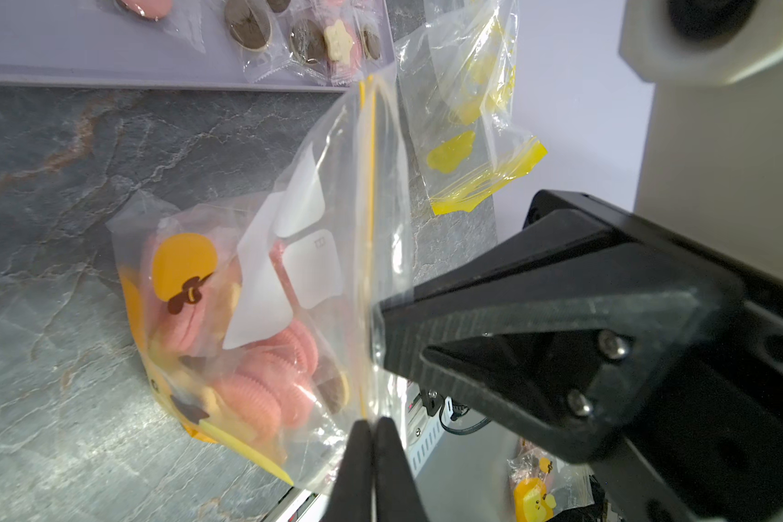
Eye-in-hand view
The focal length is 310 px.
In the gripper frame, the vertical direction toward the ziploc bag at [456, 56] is up.
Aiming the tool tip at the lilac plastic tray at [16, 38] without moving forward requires 161 mm left and 110 mm up.
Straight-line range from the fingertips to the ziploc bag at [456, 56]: 371 mm.
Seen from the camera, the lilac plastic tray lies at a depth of 142 mm.
